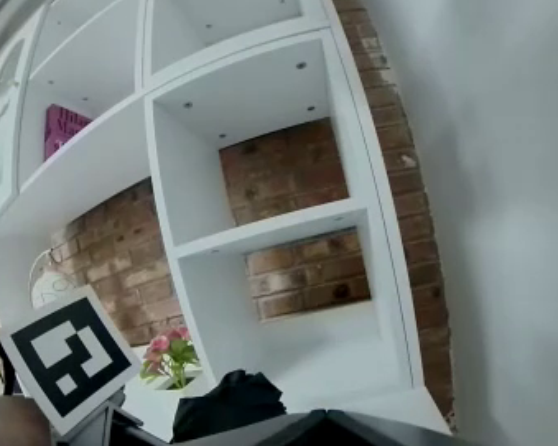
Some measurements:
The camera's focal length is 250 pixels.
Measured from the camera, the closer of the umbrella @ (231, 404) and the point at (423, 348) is the umbrella @ (231, 404).
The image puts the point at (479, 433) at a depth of 31.2cm.
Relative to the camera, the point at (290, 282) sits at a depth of 62.2cm.
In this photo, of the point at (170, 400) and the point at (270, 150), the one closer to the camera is the point at (170, 400).
